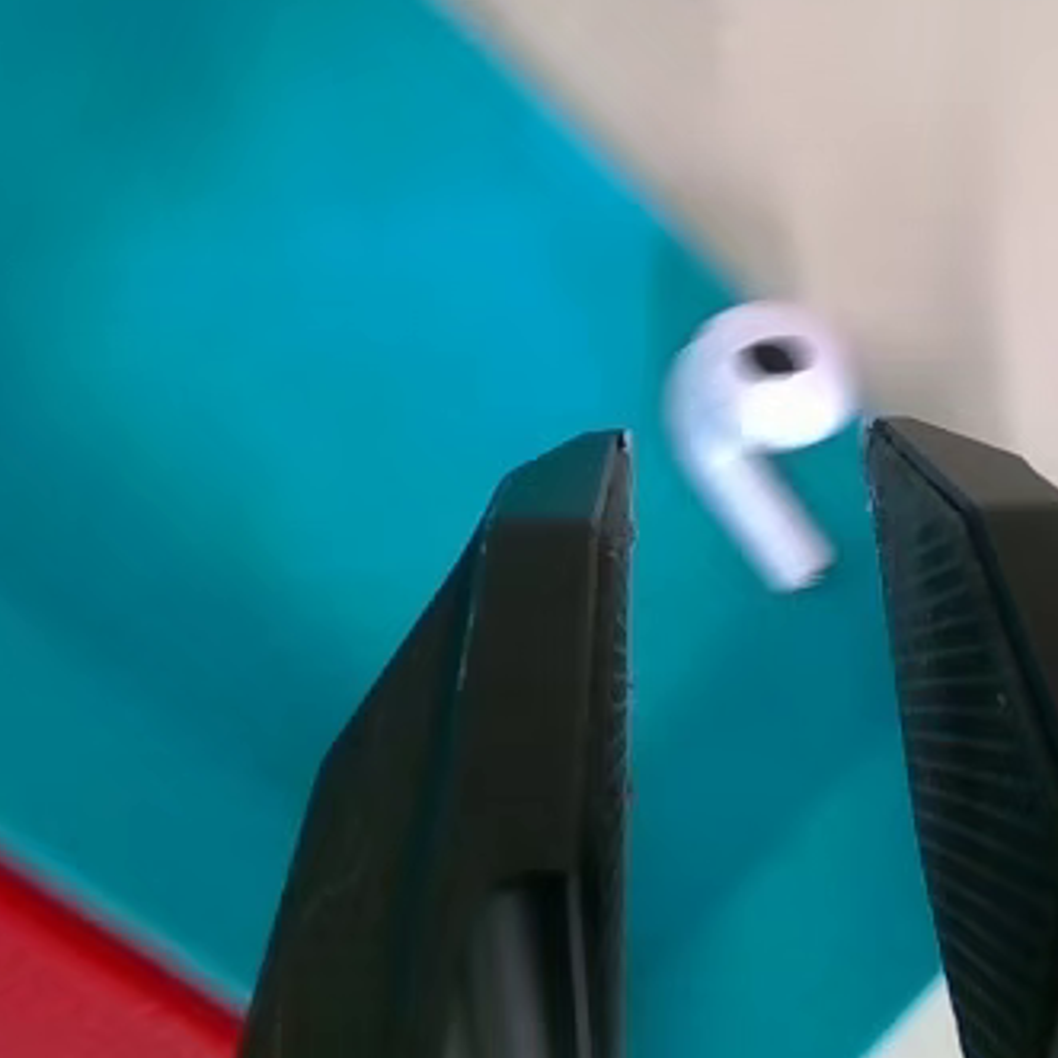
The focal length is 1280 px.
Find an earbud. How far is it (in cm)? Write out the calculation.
Location: (762, 423)
Edge pixels: (738, 540), (779, 304)
Size in the image = √((779 − 738)² + (540 − 304)²) = 240 px
Actual size ≈ 2.8 cm
Distance = focal length × actual size / size in the image = 1280 × 2.8 / 240 = 14.9 cm
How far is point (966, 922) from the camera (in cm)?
7.3
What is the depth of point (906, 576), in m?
0.09
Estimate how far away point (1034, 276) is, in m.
0.16
